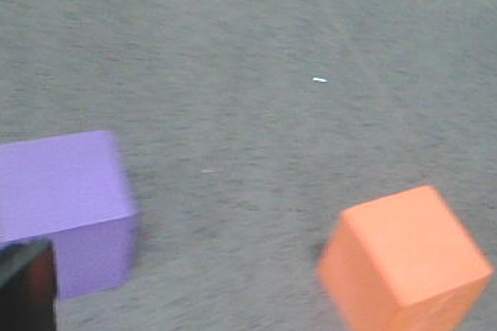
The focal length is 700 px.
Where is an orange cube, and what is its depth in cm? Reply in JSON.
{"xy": [401, 268], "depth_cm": 35.3}
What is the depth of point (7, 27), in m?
0.51
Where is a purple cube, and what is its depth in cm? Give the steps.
Location: (62, 207)
Edges: (52, 136), (74, 295)
Apparent size = sqrt((74 - 52)^2 + (295 - 136)^2) = 161 px
Physical size: about 8.3 cm
Depth = focal length * physical size / apparent size = 700 * 8.3 / 161 = 36.1 cm
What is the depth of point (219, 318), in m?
0.38
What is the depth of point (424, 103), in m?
0.55
